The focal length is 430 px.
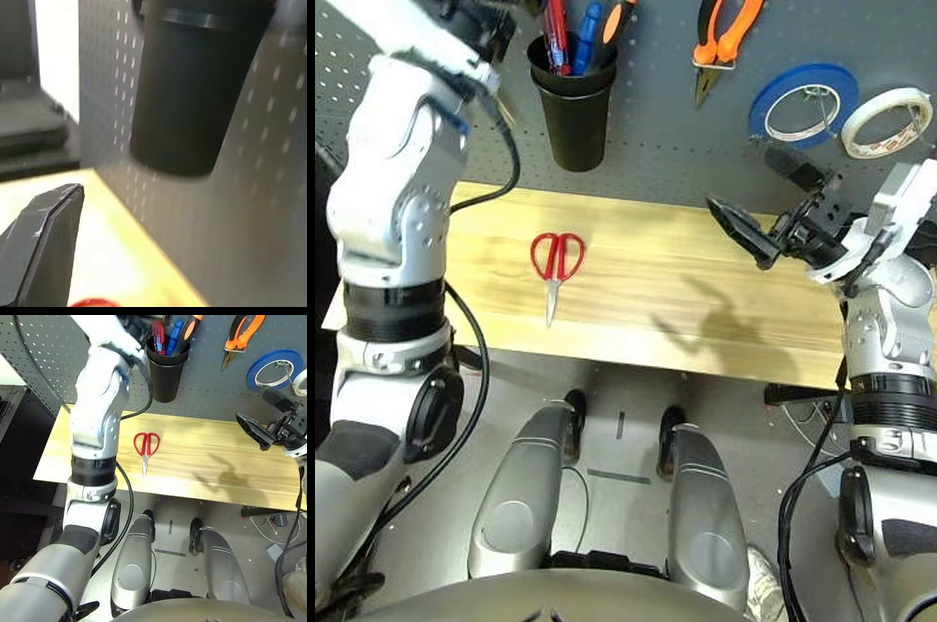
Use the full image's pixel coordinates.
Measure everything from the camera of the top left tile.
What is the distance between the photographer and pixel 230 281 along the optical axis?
0.400m

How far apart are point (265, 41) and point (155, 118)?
0.116 meters

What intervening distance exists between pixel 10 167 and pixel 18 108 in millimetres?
233

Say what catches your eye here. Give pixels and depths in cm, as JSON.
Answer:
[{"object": "cup", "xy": [195, 78], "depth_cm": 25.3}]

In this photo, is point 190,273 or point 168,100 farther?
point 190,273

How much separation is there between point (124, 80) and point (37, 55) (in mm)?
1030

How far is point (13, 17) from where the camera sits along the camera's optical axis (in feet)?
4.738

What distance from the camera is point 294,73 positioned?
300mm

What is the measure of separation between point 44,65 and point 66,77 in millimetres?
236

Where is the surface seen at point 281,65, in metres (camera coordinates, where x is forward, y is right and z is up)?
(0.311, 0.093, 0.064)

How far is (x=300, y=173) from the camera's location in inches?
12.04

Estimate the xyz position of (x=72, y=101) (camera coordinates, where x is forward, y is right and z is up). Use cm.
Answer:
(119.6, -22.2, 14.1)

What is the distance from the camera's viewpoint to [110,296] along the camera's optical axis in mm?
454

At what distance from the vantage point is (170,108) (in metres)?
0.262

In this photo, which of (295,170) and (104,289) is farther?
(104,289)

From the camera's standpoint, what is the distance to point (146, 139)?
27.9 centimetres

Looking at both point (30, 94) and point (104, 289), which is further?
point (30, 94)

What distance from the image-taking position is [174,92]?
258 mm
